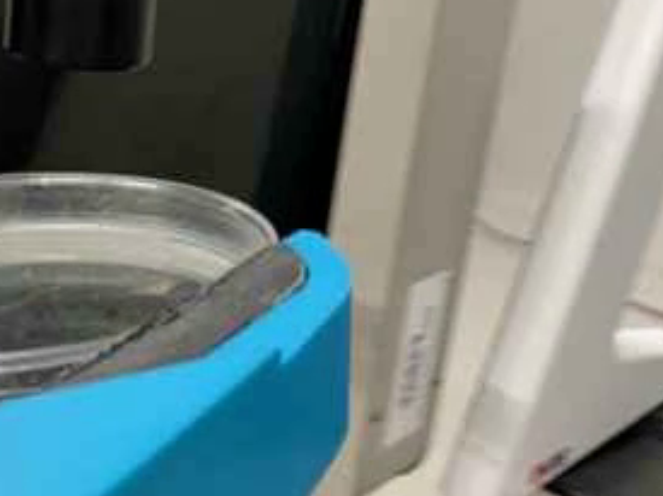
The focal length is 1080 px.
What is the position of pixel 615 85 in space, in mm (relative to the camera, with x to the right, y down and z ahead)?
(75, -43, 281)

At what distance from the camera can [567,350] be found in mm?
299

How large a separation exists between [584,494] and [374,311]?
0.10 metres

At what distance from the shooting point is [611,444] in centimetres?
35.2

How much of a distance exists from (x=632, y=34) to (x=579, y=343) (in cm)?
8.7

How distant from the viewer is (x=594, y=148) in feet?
0.93

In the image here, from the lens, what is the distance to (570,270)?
29.1 centimetres

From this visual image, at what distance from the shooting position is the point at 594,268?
293 mm

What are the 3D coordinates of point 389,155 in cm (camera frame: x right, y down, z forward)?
(1.3, -2.2, 25.4)

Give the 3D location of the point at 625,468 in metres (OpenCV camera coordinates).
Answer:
(0.092, 0.069, 0.341)

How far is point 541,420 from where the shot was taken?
30.2 cm

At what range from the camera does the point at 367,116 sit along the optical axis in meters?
0.26

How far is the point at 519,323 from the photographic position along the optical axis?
30.0cm

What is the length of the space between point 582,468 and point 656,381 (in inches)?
1.68

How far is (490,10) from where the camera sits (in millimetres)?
255
